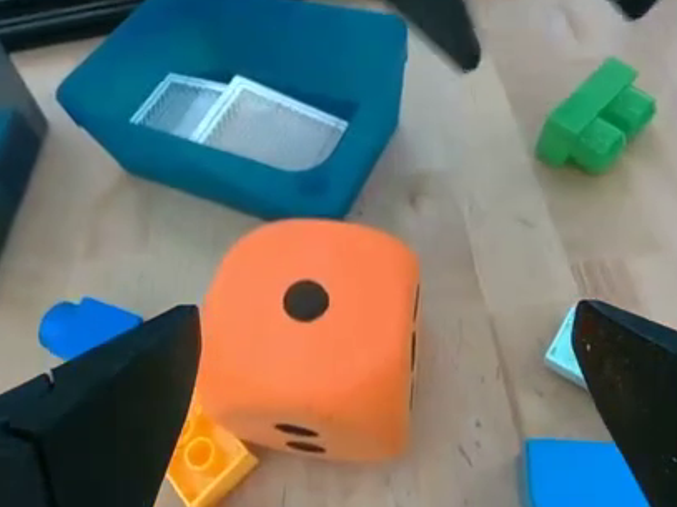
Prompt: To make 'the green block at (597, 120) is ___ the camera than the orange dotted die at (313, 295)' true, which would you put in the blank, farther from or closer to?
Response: farther from

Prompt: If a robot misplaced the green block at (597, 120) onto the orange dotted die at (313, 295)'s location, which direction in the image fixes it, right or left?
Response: right

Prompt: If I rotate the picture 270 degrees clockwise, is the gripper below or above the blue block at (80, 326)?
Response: above

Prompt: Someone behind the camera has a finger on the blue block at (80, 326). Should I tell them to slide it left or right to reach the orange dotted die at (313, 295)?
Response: right

